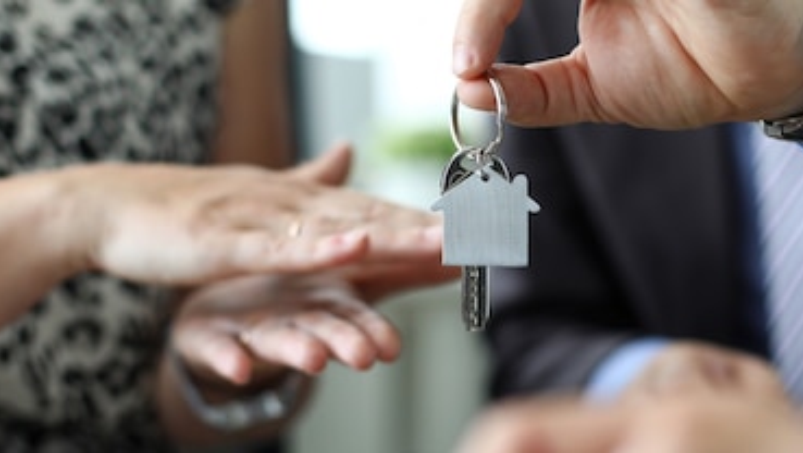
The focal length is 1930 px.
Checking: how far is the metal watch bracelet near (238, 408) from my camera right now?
Around 95 centimeters
